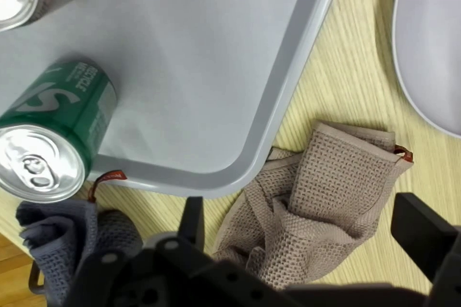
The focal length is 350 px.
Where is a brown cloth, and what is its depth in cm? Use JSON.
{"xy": [303, 216], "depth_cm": 30.9}
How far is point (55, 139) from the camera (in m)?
0.19
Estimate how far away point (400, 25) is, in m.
0.27
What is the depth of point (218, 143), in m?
0.32
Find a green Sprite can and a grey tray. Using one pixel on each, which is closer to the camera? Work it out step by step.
Green Sprite can: pixel (42, 140), depth ≈ 18.8 cm
Grey tray: pixel (200, 58), depth ≈ 27.4 cm
Compare the depths: 18.8 < 27.4
Closer: green Sprite can
